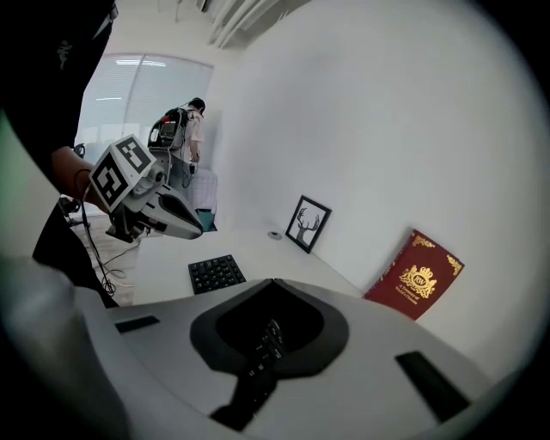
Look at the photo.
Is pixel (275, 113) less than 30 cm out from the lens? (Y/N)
N
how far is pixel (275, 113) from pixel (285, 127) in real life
About 17 cm
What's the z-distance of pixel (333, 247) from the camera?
About 47 cm
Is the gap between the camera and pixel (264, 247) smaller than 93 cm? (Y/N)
Y
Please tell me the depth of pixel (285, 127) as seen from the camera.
About 61 cm
